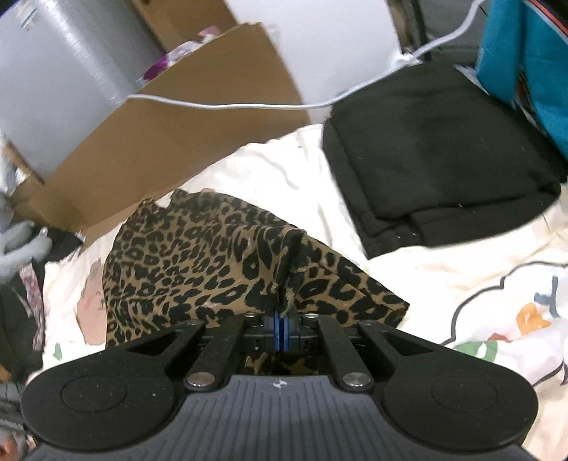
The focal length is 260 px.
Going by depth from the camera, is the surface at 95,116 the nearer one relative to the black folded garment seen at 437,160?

no

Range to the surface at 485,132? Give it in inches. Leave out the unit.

8.0

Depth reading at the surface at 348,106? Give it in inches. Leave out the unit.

12.4

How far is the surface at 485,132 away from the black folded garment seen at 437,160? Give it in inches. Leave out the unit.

3.2

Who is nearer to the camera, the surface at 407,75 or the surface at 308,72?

surface at 407,75

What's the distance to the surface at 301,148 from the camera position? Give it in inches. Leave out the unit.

13.9

